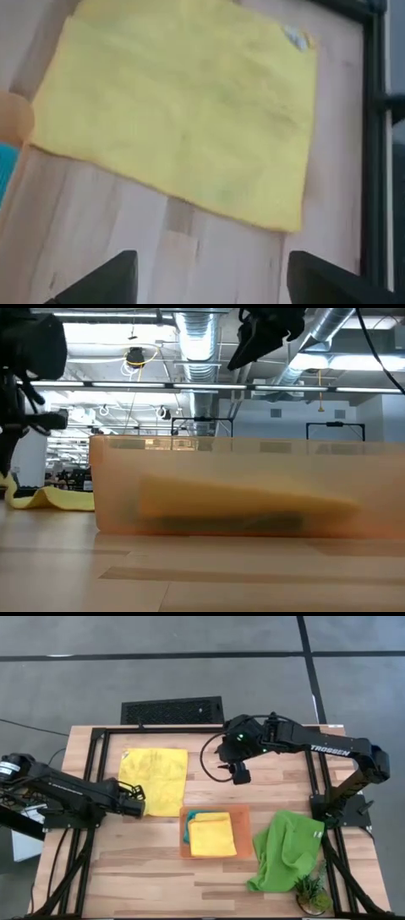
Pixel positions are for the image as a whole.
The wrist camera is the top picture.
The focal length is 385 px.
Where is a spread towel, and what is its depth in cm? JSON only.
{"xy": [188, 102], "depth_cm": 42.1}
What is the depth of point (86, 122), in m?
0.378
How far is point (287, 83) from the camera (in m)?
0.474
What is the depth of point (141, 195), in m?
0.372
